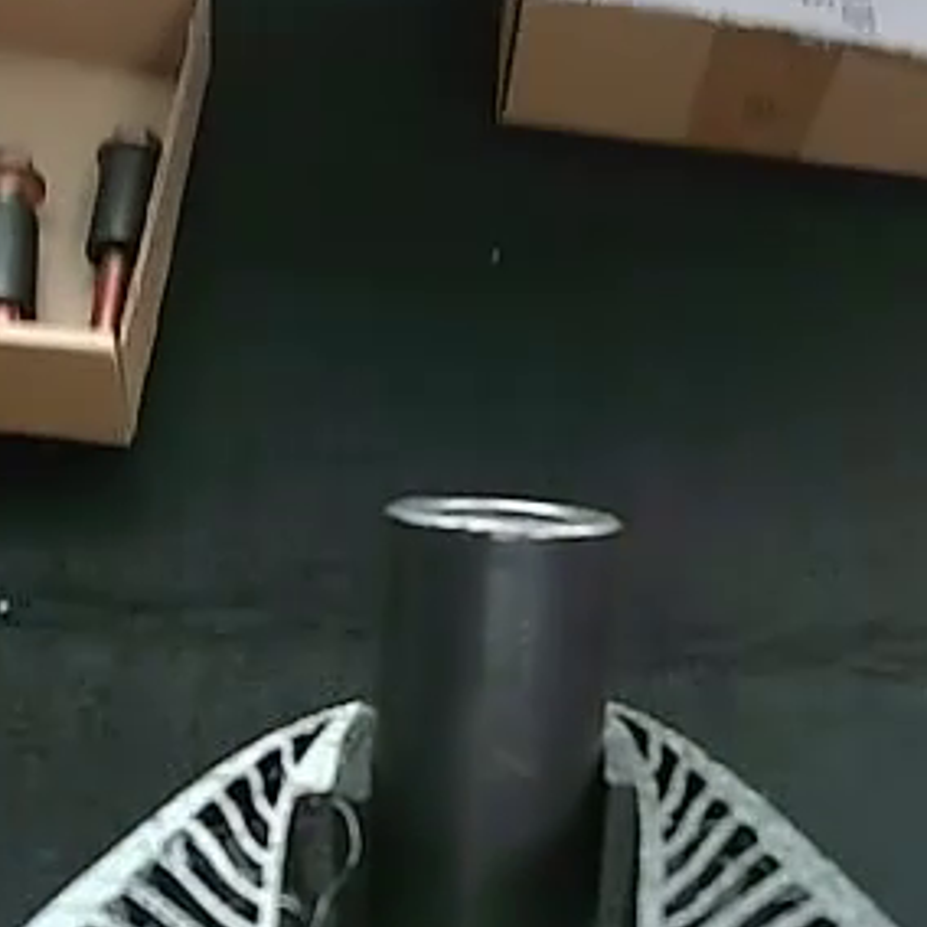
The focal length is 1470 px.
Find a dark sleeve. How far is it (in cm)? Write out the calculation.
Pixel: (491, 742)
Edge pixels: (375, 726), (602, 752)
Span in pixels = sqrt((602 - 375)^2 + (752 - 726)^2) = 228 px
True span: about 1.9 cm
Depth = focal length * true span / span in pixels = 1470 * 1.9 / 228 = 12.2 cm
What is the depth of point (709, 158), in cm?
50.1
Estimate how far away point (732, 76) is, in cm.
47.1
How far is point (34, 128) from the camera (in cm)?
45.2
